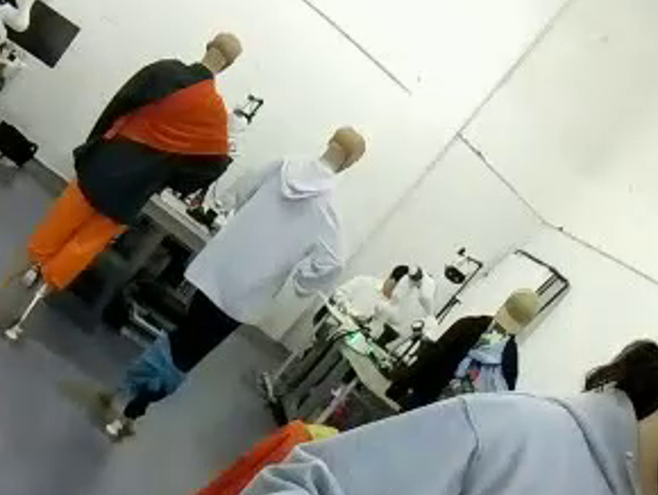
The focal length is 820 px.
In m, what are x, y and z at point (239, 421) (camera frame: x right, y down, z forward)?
(-0.520, 1.020, 4.745)

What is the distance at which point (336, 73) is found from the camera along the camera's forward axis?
620.9 centimetres

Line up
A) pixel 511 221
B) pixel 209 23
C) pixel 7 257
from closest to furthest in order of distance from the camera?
pixel 7 257 < pixel 209 23 < pixel 511 221

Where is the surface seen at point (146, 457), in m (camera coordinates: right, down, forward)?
(-0.791, 0.916, 3.448)

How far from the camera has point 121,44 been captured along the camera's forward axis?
19.264 feet

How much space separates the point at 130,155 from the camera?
11.081 ft

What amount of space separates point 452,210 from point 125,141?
360.3 centimetres

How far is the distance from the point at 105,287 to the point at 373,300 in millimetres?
1815

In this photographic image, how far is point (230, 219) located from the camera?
11.133ft

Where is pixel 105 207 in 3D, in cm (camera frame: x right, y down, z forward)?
(-94.5, -18.0, 341.8)

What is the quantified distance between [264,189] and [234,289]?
43.5cm

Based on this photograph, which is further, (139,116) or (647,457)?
(139,116)

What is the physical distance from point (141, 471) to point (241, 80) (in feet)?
11.659

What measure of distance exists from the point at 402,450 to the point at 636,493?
0.928 ft

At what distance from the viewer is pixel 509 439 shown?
0.838 meters

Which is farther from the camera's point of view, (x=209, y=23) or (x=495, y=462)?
(x=209, y=23)

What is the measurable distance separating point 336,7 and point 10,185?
273.0 centimetres

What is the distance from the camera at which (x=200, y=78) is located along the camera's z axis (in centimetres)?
337.1

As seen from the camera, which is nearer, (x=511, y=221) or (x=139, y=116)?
(x=139, y=116)

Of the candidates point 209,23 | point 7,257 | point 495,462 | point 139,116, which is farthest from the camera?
point 209,23

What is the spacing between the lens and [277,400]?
5.300 m

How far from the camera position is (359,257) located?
657.3 cm

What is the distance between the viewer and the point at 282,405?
5196 millimetres
